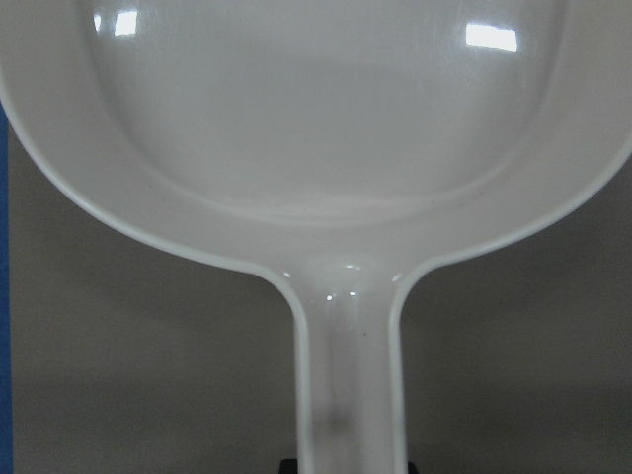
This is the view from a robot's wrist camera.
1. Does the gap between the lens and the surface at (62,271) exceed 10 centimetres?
Yes
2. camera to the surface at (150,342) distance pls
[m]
I'd estimate 0.197 metres.
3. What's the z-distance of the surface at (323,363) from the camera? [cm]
Around 14.9 centimetres.
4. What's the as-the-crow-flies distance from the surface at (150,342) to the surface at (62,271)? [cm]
Roughly 4.7 centimetres.
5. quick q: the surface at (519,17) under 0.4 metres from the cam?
Yes
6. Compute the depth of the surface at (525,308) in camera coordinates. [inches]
Approximately 8.0 inches.
